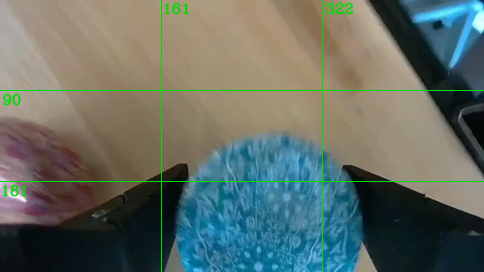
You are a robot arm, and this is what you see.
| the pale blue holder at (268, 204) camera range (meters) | 0.080 |
